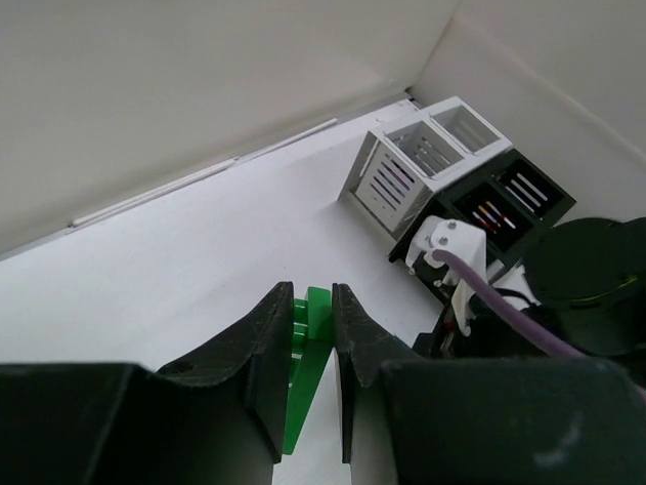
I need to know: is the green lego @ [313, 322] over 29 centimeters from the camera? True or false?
false
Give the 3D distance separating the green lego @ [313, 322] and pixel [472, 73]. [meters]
Best guess: 0.729 meters.
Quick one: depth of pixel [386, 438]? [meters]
About 0.034 meters from the camera.
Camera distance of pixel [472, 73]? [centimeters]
Estimated at 72.8 centimeters.
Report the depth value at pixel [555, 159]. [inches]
Approximately 27.2 inches.
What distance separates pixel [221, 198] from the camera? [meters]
Roughly 0.515 meters.
